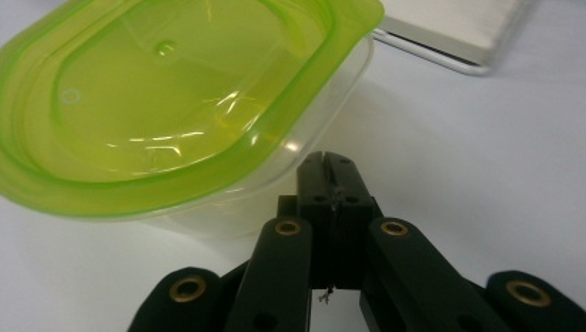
The distance from the camera to the container at [176, 116] comes out to 147 millimeters.
In the real scene, the spot at pixel [331, 134] and the container at [176, 116] are separated by 74 millimeters, point to point.
Of the pair the spot at pixel [501, 261] and the spot at pixel [331, 134], the one farther out is the spot at pixel [331, 134].
The spot at pixel [150, 101] lies at a distance from the spot at pixel [501, 261] of about 168 millimeters.
